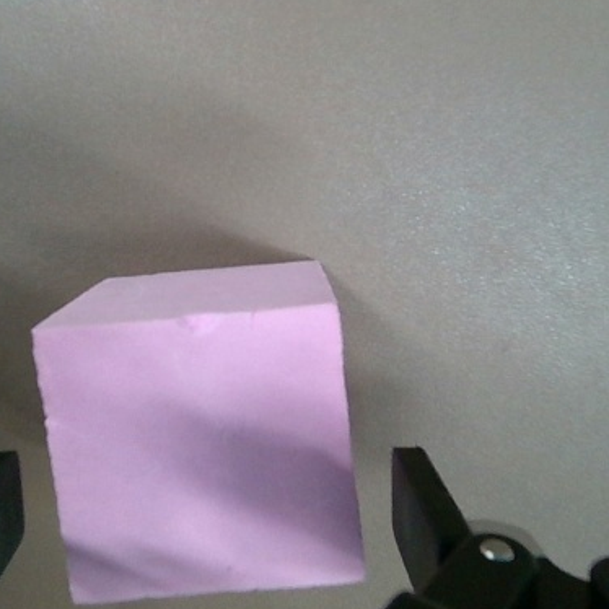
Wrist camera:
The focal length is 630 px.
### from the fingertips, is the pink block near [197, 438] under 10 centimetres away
Yes.

